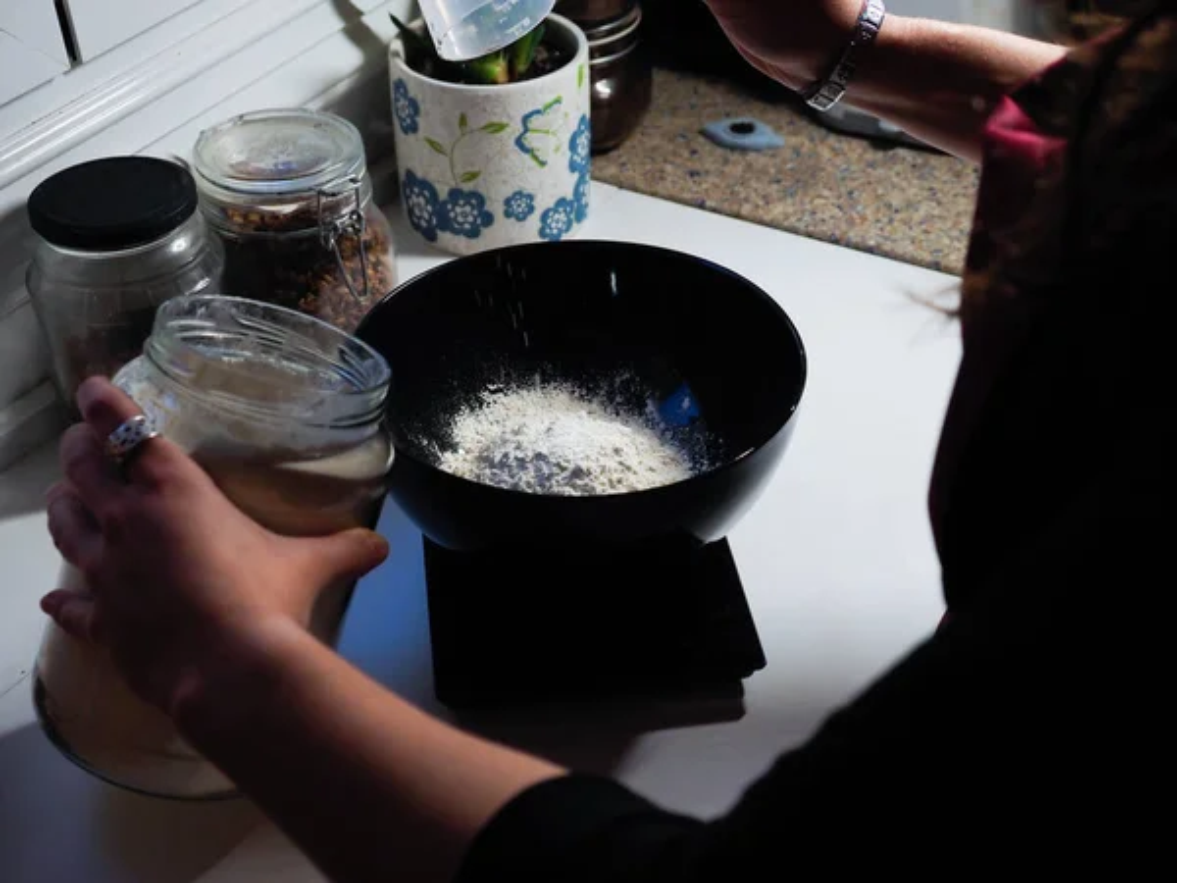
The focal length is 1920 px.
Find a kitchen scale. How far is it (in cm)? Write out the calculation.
Position in the image: (589, 626)
Edges: (432, 626), (754, 626)
Apparent span = 754 - 432 = 322 px
Actual span ~ 16.4 cm
Distance = focal length * actual span / apparent span = 1920 * 16.4 / 322 = 97.8 cm
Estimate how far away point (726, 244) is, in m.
1.340
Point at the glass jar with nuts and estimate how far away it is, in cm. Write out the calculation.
Position in the image: (295, 212)
Edges: (234, 118), (361, 316)
Apparent span = sqrt((361 - 234)**2 + (316 - 118)**2) = 235 px
Actual span ~ 14.1 cm
Distance = focal length * actual span / apparent span = 1920 * 14.1 / 235 = 115.2 cm
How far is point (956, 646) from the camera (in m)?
0.712
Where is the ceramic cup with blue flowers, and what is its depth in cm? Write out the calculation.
Position in the image: (495, 152)
Edges: (401, 195), (587, 110)
Apparent span = sqrt((587 - 401)**2 + (195 - 110)**2) = 205 px
Actual span ~ 13.6 cm
Distance = focal length * actual span / apparent span = 1920 * 13.6 / 205 = 127.4 cm
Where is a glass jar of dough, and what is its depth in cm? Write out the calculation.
Position in the image: (265, 464)
Edges: (104, 778), (312, 318)
Apparent span = sqrt((312 - 104)**2 + (778 - 318)**2) = 505 px
Actual span ~ 23.5 cm
Distance = focal length * actual span / apparent span = 1920 * 23.5 / 505 = 89.3 cm
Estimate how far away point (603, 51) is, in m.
1.390
